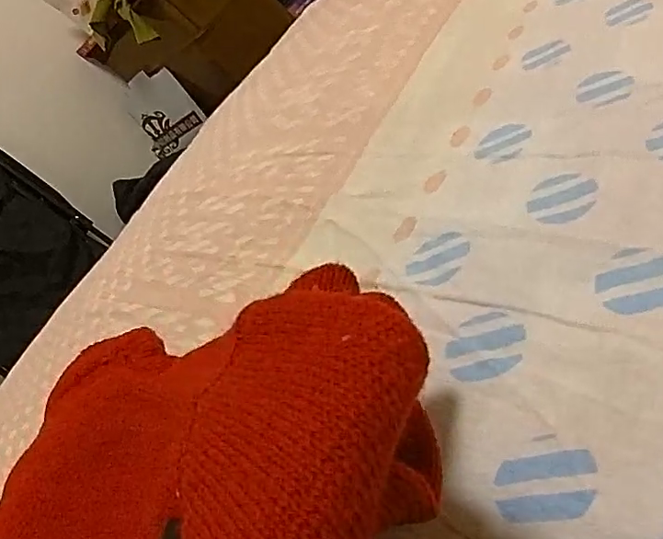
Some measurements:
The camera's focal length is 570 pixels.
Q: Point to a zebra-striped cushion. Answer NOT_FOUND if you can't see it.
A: NOT_FOUND
Q: When you look at this picture and think about how far things are from the camera, which would you say is nearer, point (5,429) or point (191,76)?
A: Point (5,429).
Q: Is point (296,454) at a shallower depth than point (560,51)? Reply YES or NO.
A: YES.
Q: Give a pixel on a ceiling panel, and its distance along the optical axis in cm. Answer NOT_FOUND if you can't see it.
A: NOT_FOUND
Q: Which one's further back, the red garment at (280,437) or point (600,424)? Answer NOT_FOUND if you can't see it.
A: Point (600,424).
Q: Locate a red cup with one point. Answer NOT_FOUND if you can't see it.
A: NOT_FOUND
